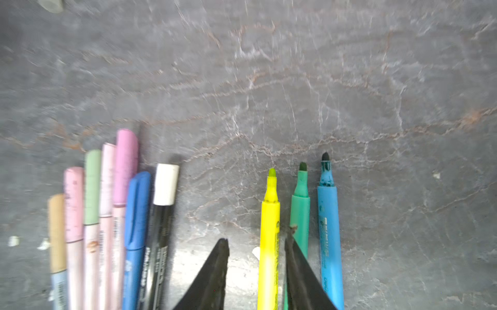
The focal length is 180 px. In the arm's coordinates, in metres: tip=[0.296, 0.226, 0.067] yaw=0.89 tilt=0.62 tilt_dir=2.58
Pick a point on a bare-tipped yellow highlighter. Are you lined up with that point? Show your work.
Bare-tipped yellow highlighter: at (270, 217)
Spot straight below the gripper: (258, 222)
Error right in the picture ~ 0.010 m
Error up in the picture ~ 0.007 m
Picture right, in the arm's axes = (cos(yaw), sin(yaw)) = (cos(0.89), sin(0.89)) = (0.629, 0.777)
Picture up, in the arm's axes = (-sin(yaw), cos(yaw)) = (-0.777, 0.629)
Move = error right * picture right + error up * picture up = 0.010 * (0.629, 0.777) + 0.007 * (-0.777, 0.629) = (0.001, 0.012) m
Goal = tip + move = (0.296, 0.226) + (0.001, 0.012) = (0.297, 0.238) m
Length of the move = sqrt(0.001**2 + 0.012**2) = 0.012 m
Lined up (within 0.02 m)? 0.012 < 0.02, so yes
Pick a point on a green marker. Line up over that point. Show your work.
Green marker: at (301, 200)
Spot straight below the gripper: (258, 222)
Error right in the picture ~ 0.034 m
Error up in the picture ~ 0.018 m
Picture right, in the arm's axes = (cos(yaw), sin(yaw)) = (cos(0.89), sin(0.89)) = (0.629, 0.777)
Picture up, in the arm's axes = (-sin(yaw), cos(yaw)) = (-0.777, 0.629)
Move = error right * picture right + error up * picture up = 0.034 * (0.629, 0.777) + 0.018 * (-0.777, 0.629) = (0.007, 0.038) m
Goal = tip + move = (0.296, 0.226) + (0.007, 0.038) = (0.303, 0.264) m
Length of the move = sqrt(0.007**2 + 0.038**2) = 0.039 m
Lined up before the move (within 0.02 m)? 0.039 >= 0.02, so no
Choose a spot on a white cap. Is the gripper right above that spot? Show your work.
White cap: at (168, 171)
Spot straight below the gripper: (258, 222)
Error right in the picture ~ -0.073 m
Error up in the picture ~ 0.040 m
Picture right, in the arm's axes = (cos(yaw), sin(yaw)) = (cos(0.89), sin(0.89)) = (0.629, 0.777)
Picture up, in the arm's axes = (-sin(yaw), cos(yaw)) = (-0.777, 0.629)
Move = error right * picture right + error up * picture up = -0.073 * (0.629, 0.777) + 0.040 * (-0.777, 0.629) = (-0.077, -0.032) m
Goal = tip + move = (0.296, 0.226) + (-0.077, -0.032) = (0.219, 0.194) m
Length of the move = sqrt((-0.077)**2 + (-0.032)**2) = 0.083 m
Lined up (within 0.02 m)? 0.083 >= 0.02, so no
